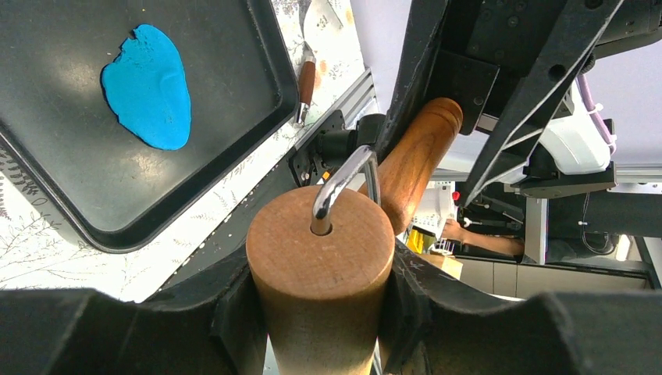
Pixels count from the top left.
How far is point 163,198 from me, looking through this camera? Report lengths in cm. 33.5 centimeters.
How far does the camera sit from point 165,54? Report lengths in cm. 33.1 centimeters.
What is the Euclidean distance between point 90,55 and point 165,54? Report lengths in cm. 7.0 centimeters.
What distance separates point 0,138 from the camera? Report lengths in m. 0.225 meters.
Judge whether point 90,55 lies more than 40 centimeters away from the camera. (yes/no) No.
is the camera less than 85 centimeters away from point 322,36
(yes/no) Yes.
